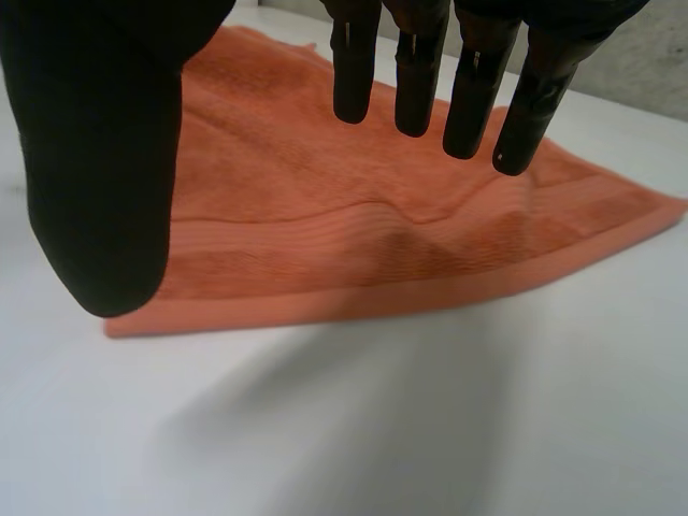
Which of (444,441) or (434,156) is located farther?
(434,156)

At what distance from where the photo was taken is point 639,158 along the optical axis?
1.378 feet

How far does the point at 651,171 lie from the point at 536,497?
1.204 ft

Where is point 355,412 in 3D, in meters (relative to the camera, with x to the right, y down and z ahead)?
(0.006, 0.066, 0.176)

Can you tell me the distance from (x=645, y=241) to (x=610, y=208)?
0.040m

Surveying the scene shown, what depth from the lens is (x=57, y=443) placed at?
159 millimetres

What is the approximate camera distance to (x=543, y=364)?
0.199 metres

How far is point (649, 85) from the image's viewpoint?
575 millimetres

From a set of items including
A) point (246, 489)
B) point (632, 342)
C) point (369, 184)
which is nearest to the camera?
point (246, 489)

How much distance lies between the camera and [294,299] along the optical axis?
0.216m

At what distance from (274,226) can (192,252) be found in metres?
0.050

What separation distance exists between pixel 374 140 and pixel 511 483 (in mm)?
268

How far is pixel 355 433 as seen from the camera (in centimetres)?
16.9

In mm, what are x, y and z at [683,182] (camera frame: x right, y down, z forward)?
(314, -66, 384)

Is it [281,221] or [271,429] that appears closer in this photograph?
[271,429]

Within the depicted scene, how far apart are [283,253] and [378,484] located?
5.06 inches

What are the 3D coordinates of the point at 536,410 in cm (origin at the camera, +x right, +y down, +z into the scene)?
(8.4, 6.7, 18.0)

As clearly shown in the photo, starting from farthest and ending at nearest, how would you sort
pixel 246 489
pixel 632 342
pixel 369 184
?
pixel 369 184 > pixel 632 342 > pixel 246 489

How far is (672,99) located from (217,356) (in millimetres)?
678

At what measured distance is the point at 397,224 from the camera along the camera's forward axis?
266 millimetres

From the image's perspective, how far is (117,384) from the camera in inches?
6.98

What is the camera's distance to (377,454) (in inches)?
6.45

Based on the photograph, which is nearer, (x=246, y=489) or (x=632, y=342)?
(x=246, y=489)
